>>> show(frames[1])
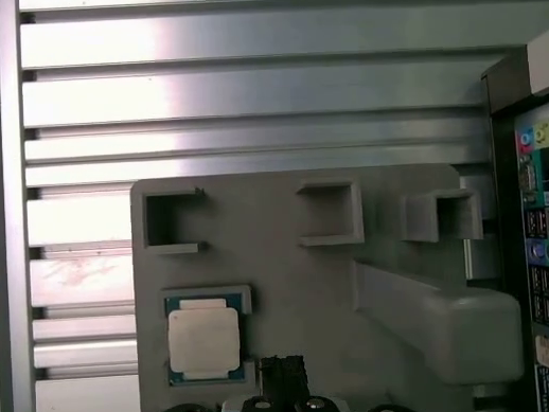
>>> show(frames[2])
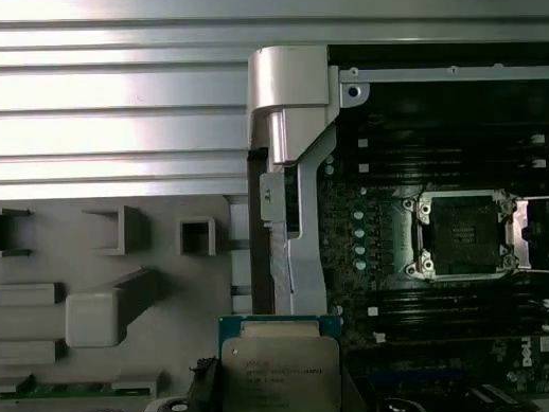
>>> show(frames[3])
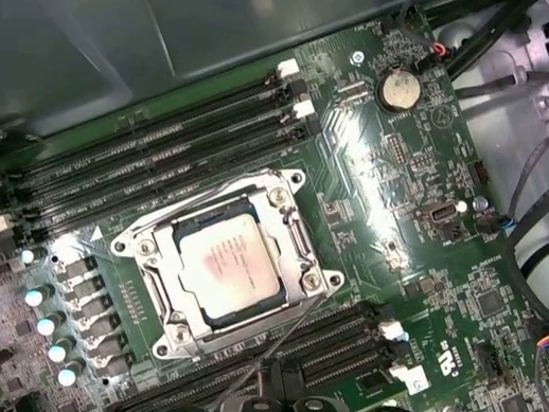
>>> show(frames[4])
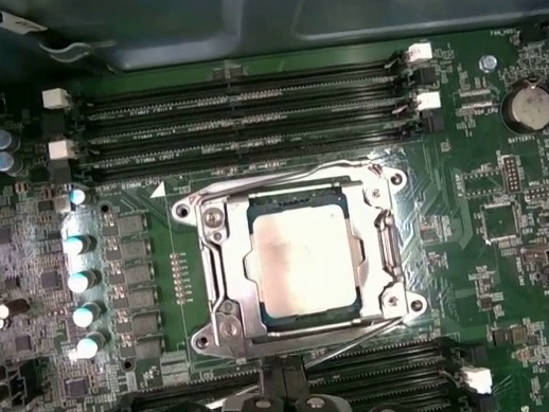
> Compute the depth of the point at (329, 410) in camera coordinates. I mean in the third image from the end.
around 150 mm
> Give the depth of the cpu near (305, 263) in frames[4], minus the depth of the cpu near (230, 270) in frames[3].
-29 mm
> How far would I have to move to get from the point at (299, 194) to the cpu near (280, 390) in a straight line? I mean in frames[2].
around 99 mm
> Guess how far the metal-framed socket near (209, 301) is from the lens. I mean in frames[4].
around 172 mm
